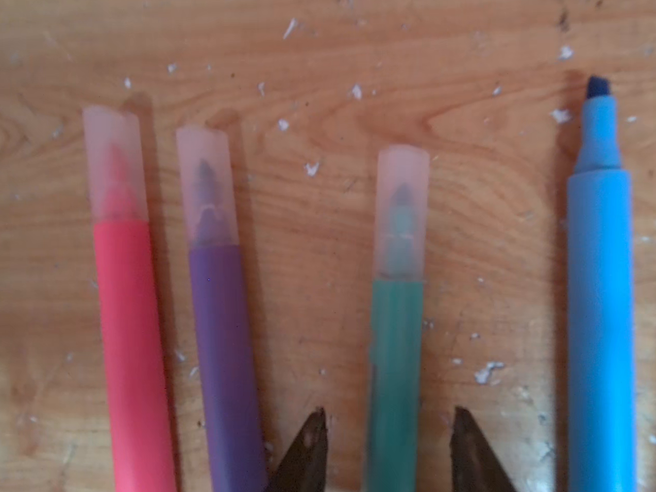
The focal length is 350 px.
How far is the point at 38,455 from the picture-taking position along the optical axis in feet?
0.478

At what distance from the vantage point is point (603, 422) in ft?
0.261

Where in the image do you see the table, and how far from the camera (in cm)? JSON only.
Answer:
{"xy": [12, 309], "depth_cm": 15.1}

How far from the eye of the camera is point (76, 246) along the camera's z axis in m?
0.144

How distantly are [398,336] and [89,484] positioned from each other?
0.123 m

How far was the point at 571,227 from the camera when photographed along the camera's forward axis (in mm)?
87

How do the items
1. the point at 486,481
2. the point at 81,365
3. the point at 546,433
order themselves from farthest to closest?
the point at 81,365, the point at 546,433, the point at 486,481

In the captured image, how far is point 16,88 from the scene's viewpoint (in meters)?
0.155

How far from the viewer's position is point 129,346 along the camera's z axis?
122mm

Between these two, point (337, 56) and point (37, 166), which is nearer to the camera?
point (337, 56)

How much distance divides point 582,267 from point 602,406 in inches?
1.30

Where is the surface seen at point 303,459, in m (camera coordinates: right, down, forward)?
(-0.005, 0.043, 0.079)

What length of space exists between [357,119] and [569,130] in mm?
65

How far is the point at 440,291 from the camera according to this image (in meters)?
0.103

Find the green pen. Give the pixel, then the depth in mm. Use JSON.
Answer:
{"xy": [394, 352], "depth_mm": 96}

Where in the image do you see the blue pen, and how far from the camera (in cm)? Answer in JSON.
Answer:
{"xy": [598, 309], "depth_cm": 8.1}

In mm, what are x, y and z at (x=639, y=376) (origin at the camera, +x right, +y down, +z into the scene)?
(88, 35, 87)

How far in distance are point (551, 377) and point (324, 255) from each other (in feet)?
0.249

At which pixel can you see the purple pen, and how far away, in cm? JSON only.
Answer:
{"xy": [221, 342], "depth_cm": 11.3}

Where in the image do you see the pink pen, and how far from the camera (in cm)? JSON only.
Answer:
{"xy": [129, 335], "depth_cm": 12.2}

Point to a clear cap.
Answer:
(401, 213)

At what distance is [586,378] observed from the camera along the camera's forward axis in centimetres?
8.2
